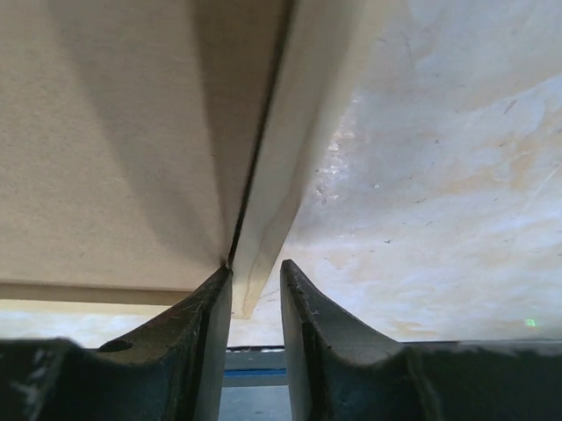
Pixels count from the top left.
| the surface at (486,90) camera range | 0.089 m |
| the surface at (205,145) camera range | 0.096 m |
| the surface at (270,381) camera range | 0.333 m |
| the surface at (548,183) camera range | 0.123 m |
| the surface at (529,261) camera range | 0.176 m |
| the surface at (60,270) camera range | 0.146 m |
